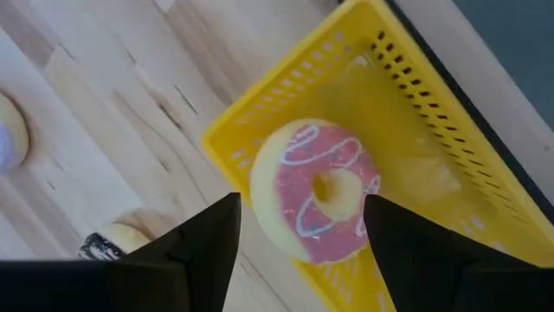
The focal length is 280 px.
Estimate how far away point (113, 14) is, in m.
0.220
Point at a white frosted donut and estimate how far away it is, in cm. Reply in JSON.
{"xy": [14, 135], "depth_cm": 25.7}
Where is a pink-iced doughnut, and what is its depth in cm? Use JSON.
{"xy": [314, 178], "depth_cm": 14.5}
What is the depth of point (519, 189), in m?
0.113
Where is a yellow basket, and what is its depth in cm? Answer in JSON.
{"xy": [357, 78], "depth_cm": 17.7}
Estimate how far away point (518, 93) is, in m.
0.158
